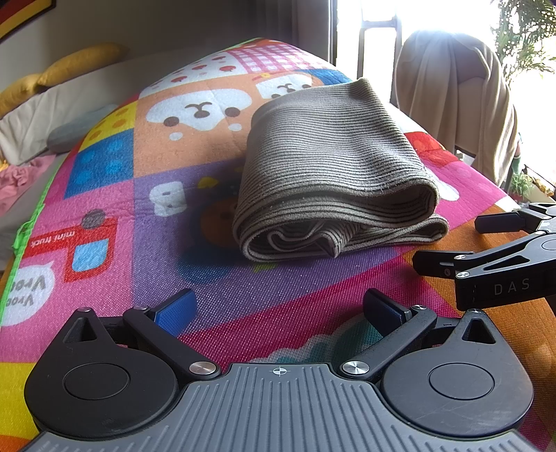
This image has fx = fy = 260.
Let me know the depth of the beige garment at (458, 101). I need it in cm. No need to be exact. 78
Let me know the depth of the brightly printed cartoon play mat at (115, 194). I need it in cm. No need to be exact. 24
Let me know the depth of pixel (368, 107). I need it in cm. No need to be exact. 23
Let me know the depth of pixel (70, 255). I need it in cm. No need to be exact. 18
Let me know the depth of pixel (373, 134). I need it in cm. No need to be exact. 21
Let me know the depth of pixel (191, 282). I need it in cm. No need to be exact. 17
